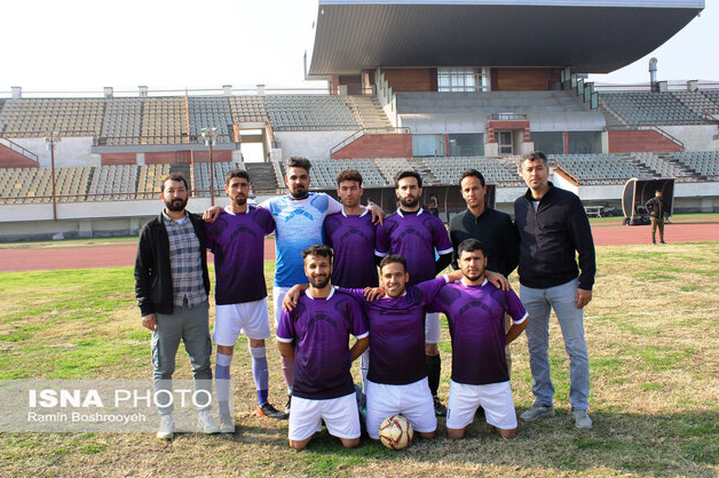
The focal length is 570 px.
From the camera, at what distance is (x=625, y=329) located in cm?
794

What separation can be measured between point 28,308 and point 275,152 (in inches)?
1246

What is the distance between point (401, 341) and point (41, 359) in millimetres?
5225

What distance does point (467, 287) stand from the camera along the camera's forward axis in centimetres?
493

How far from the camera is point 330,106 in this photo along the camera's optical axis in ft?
159

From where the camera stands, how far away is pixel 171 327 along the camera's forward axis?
16.7 ft

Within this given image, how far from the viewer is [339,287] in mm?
5224

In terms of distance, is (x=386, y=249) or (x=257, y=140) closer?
(x=386, y=249)

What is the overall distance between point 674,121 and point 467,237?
5077 cm

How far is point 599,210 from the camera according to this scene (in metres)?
36.2

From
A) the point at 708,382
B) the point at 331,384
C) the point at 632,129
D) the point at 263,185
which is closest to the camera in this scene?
the point at 331,384

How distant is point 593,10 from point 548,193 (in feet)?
136

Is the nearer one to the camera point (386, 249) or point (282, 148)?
point (386, 249)

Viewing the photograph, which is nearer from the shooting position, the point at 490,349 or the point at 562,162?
the point at 490,349

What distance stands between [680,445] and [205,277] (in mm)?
4267

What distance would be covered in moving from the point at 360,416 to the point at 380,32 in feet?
133

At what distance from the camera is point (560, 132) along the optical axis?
45.9 m

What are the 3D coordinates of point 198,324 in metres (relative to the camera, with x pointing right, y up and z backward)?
(-1.47, -0.78, -5.16)

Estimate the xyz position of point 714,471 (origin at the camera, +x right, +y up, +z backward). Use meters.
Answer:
(2.52, -1.65, -4.02)

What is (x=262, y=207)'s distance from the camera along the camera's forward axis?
225 inches

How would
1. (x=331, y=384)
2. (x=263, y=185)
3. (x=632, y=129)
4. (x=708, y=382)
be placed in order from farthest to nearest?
(x=632, y=129) > (x=263, y=185) > (x=708, y=382) > (x=331, y=384)

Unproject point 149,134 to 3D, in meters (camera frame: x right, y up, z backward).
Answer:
(-16.66, 8.31, -44.89)

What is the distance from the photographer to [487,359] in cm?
479
